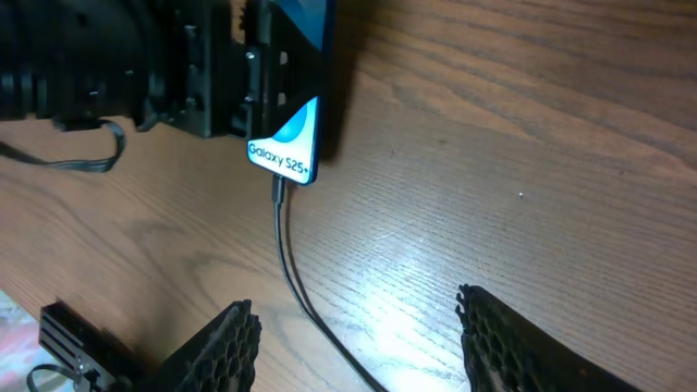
the phone near (x=284, y=152) depth from viewpoint: 0.262 m
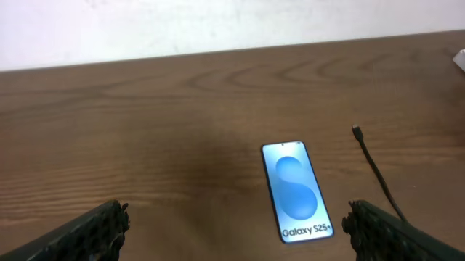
the phone near (x=301, y=212) depth from viewpoint: 0.341 m
